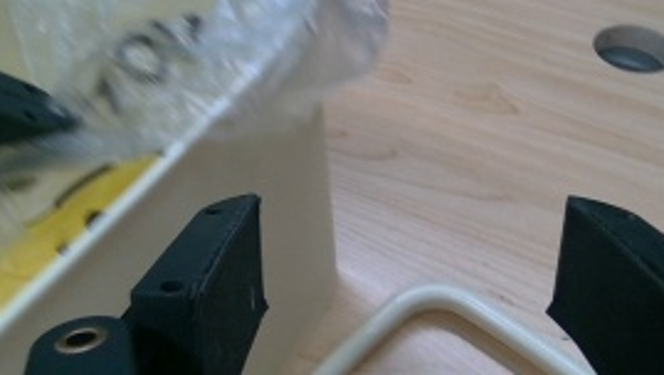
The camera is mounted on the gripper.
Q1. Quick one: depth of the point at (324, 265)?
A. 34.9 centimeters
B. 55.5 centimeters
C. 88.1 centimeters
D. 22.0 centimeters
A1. D

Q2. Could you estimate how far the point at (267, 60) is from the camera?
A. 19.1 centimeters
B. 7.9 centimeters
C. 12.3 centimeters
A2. C

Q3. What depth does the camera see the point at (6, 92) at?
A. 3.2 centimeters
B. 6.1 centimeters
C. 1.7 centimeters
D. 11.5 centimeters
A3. D

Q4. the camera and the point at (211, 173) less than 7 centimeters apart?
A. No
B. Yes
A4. A

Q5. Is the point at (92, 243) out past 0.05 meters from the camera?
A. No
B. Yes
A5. B

